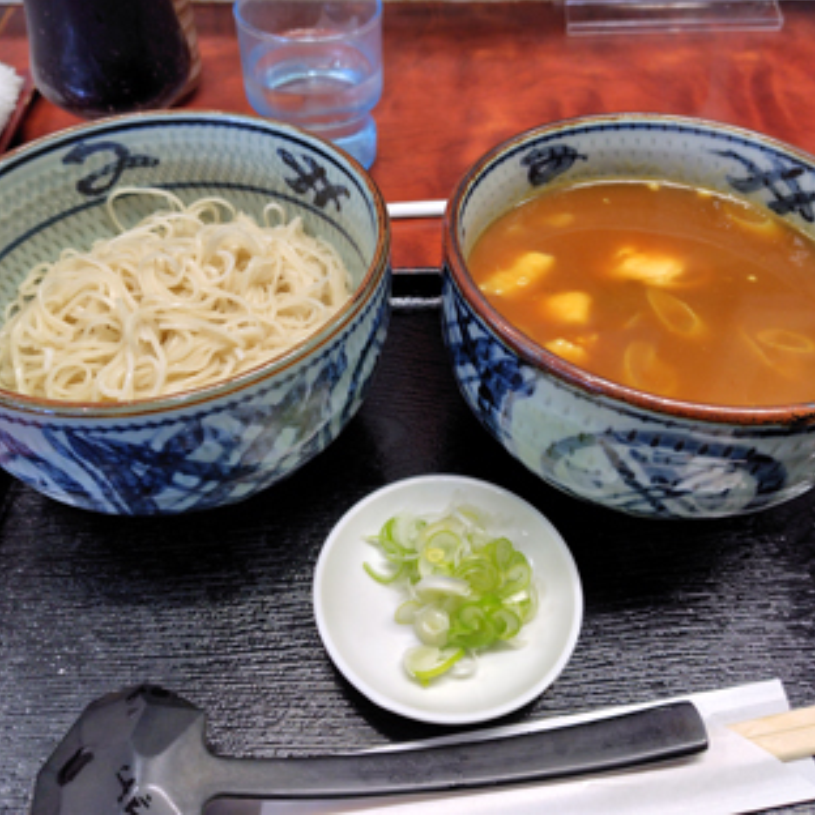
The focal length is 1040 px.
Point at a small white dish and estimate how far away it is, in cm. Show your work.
Position in the image: (387, 641)
Edges: (314, 586), (581, 628)
Size in the image = √((581 - 314)² + (628 - 586)²) = 270 px
True size ≈ 9.2 cm
Distance from the camera = focal length × true size / size in the image = 1040 × 9.2 / 270 = 35.4 cm
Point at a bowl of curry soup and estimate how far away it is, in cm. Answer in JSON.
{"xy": [677, 309], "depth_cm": 38.8}
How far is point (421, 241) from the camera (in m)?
0.509
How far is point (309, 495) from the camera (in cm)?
39.3
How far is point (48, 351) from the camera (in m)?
0.402
